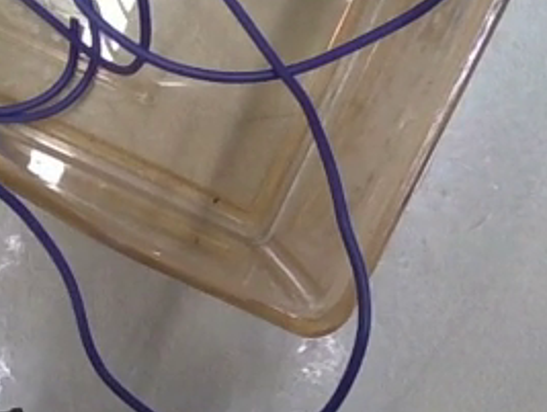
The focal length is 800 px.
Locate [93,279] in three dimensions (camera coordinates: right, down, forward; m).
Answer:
(-0.041, 0.017, 0.177)

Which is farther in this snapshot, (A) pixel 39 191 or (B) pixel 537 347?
(B) pixel 537 347

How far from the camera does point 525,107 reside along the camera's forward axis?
0.616 ft

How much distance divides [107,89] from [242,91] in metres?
0.029

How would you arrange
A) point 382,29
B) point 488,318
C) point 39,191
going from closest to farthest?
point 39,191
point 382,29
point 488,318

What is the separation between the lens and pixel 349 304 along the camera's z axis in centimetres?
11.6

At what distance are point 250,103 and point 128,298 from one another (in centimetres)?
5.1

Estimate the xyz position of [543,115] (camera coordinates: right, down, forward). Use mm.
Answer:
(60, -20, 188)

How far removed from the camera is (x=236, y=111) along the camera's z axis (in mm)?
178

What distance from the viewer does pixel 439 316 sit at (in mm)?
189

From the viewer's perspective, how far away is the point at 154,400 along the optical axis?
0.181 meters

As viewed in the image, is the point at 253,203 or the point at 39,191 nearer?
the point at 39,191

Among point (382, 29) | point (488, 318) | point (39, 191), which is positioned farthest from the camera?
point (488, 318)

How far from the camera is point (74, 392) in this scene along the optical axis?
0.586 ft

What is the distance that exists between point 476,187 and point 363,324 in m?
0.040

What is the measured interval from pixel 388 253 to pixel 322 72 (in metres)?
0.043

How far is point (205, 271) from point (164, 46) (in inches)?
2.86

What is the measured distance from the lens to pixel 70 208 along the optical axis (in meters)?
0.123

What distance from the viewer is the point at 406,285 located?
187 millimetres

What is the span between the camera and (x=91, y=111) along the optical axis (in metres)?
0.174

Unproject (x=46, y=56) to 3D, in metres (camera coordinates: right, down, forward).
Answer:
(-0.049, -0.032, 0.171)

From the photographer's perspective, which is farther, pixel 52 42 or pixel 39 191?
pixel 52 42
